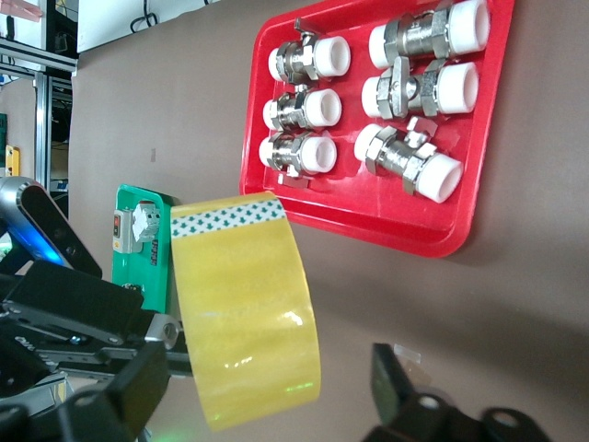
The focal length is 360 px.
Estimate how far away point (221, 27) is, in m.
0.609
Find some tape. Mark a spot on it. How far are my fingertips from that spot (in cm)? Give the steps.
Where the fingertips would meet: pixel (273, 352), depth ≈ 16.4 cm
Tape: pixel (248, 313), depth ≈ 14.3 cm
Ahead = object depth - fingertip depth = 14.3 - 16.4 = -2.1 cm
Right of the fingertips ≈ -0.8 cm
Down from the fingertips ≈ -2.3 cm
Straight-line distance = √(ahead² + right² + down²) = √((-2.1)² + (-0.8)² + (-2.3)²) = 3.2 cm
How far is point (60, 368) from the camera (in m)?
0.246
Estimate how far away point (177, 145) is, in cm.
72.5
